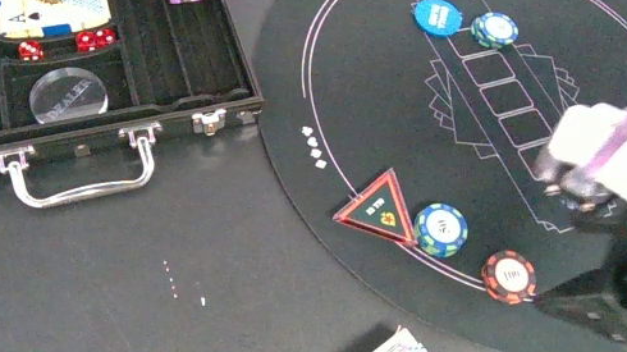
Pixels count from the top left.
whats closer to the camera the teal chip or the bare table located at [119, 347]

The bare table, I think.

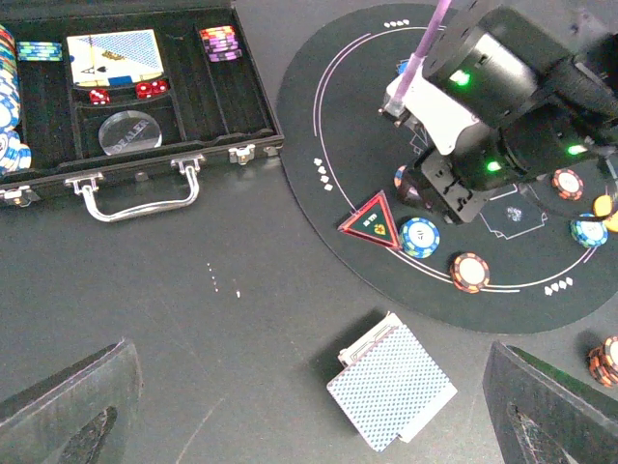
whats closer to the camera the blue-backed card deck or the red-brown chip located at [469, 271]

The blue-backed card deck, I think.

